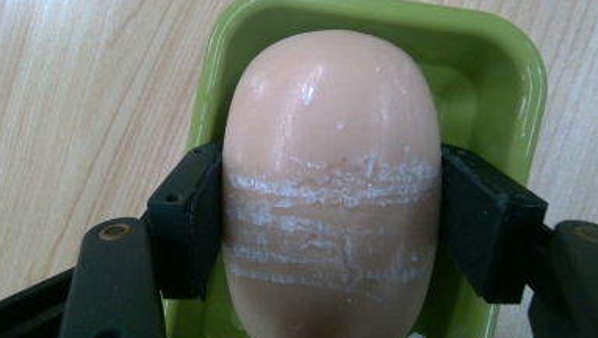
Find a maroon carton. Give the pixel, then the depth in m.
I can't answer that: there isn't a maroon carton in the photo.
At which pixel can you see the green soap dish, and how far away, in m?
[501, 74], 0.10 meters
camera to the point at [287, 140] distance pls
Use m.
0.07 meters, roughly.
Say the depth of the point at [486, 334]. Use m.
About 0.08 meters.
